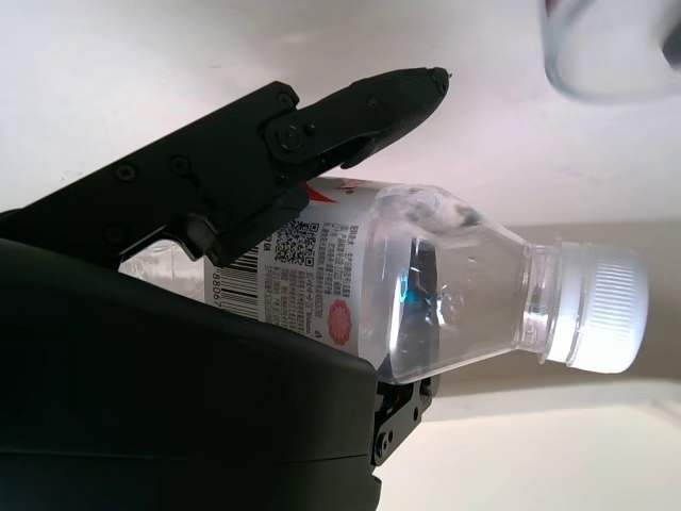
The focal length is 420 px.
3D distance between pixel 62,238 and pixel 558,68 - 29 centimetres
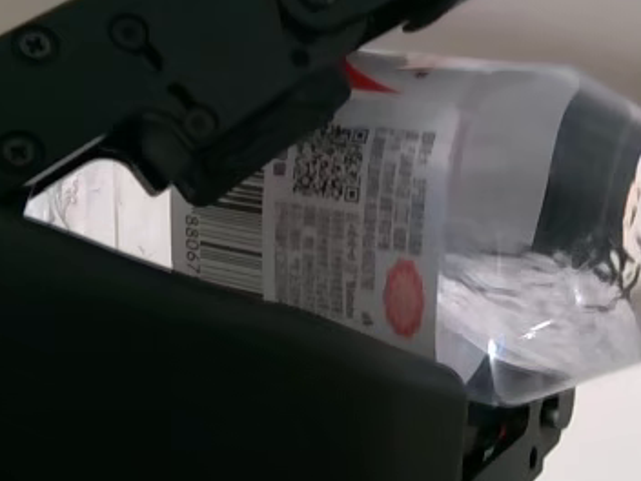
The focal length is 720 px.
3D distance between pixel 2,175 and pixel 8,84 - 1 centimetre
